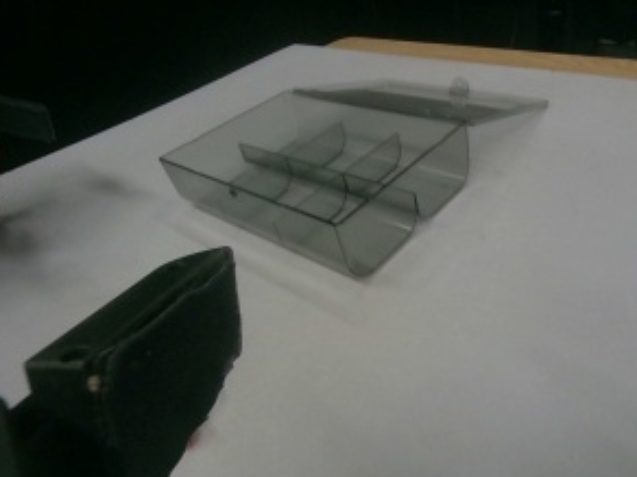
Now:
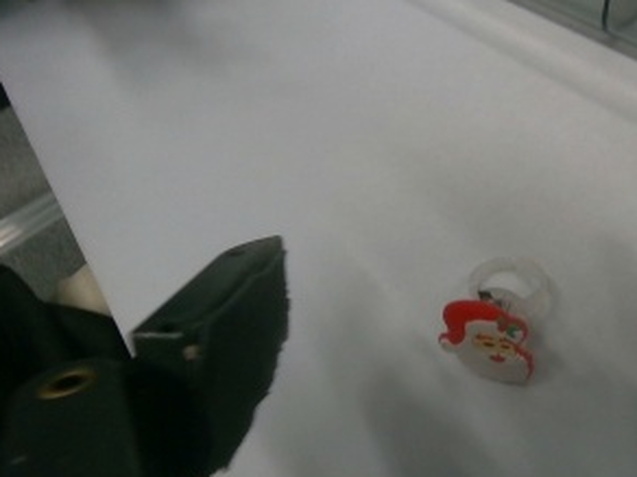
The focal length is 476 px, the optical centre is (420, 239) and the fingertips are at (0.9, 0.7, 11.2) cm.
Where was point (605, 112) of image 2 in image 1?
[281, 290]
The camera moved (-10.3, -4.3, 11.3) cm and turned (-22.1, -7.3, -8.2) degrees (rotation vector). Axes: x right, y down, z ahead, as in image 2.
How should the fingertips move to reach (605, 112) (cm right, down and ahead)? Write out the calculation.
In image 1: (281, 290)
Lens distortion: small
With the camera's turn undone = (281, 290) rotated by (22.1, 7.3, 8.2) degrees = (349, 88)
Disparity in x = 349 - 605 = -256 px
Pixels from centre = 349 - 420 = -71 px
Depth = (focal length · move right - pixels from centre · move ahead) / disparity = (476 · (-10.3) - (-71) · 11.3) / (-256) = (-4902.8 - (-802.3)) / (-256) = -4100.5 / (-256) = 16.0 cm
Right of the camera = (x - centre x) · depth / focal length = (605 - 420) · 16.0 / 476 = 6.2 cm
Down from the camera = (y - centre y) · depth / focal length = (112 - 239) · 16.0 / 476 = -4.3 cm
Offset = (right, down, depth) - fingertips = (6.2, -4.3, 16.0) - (0.9, 0.7, 11.2) = (5.3, -5.0, 4.8) cm
Is that point where the fingertips would close? no
